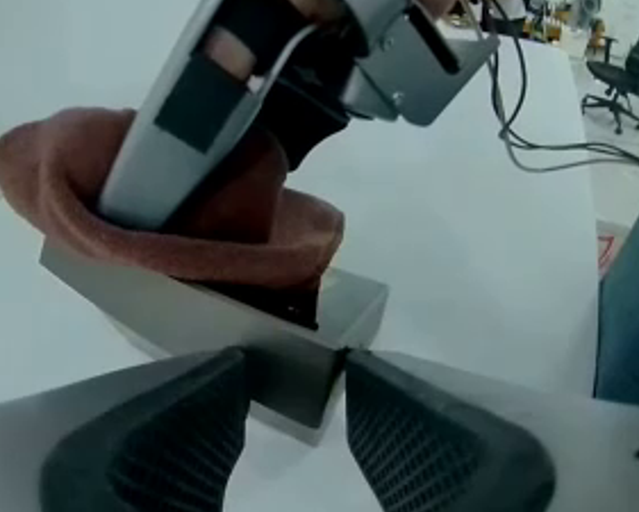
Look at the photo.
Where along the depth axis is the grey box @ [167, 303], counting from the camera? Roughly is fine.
12 cm

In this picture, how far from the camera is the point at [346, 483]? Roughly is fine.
18 cm

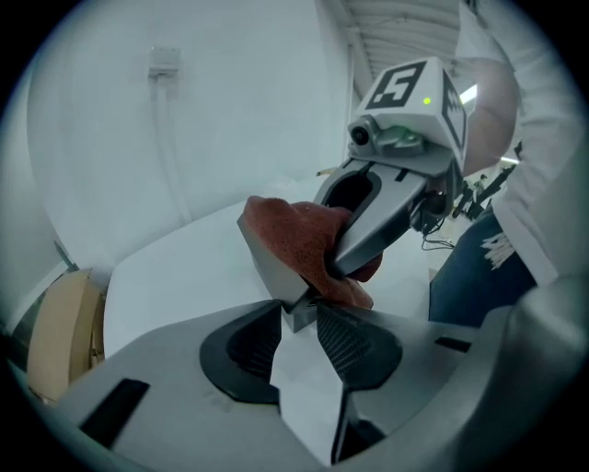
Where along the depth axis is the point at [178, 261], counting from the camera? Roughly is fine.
25 cm

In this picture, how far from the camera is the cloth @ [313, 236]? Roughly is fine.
10 cm

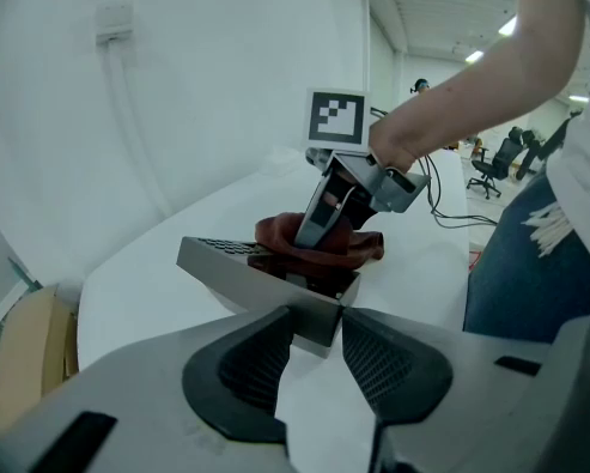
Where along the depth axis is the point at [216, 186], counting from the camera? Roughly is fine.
54 cm

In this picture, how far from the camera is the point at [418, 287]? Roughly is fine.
21 cm

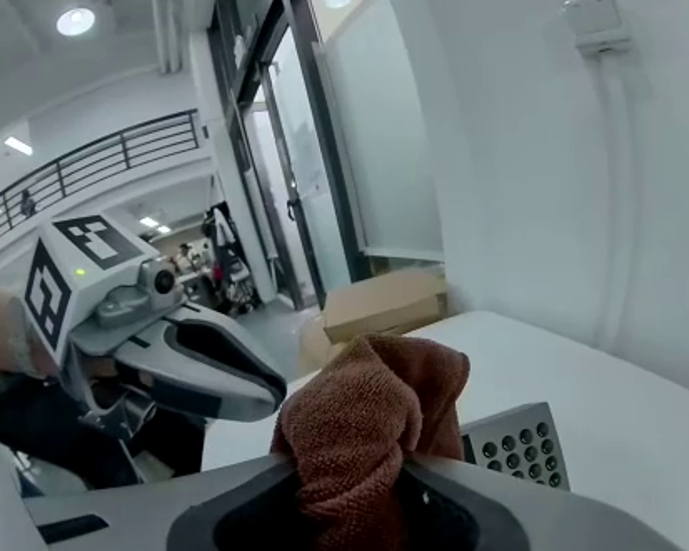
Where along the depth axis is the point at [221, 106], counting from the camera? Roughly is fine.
326 cm

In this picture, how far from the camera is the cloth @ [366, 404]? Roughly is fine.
8 cm

